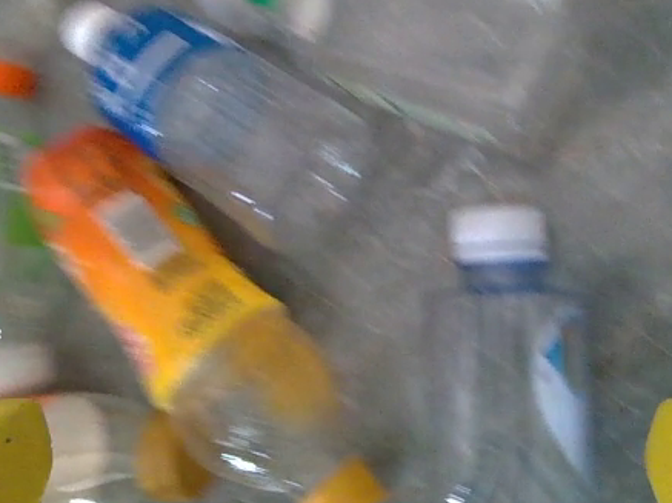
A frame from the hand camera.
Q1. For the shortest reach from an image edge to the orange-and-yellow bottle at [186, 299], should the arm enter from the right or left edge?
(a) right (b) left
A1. b

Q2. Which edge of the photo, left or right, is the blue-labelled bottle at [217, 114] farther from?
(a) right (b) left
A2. a

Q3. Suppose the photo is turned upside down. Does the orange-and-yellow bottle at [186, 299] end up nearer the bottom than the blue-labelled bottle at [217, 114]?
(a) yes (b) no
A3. b

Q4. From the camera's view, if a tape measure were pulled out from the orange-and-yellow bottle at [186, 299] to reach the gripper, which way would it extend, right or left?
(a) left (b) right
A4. b

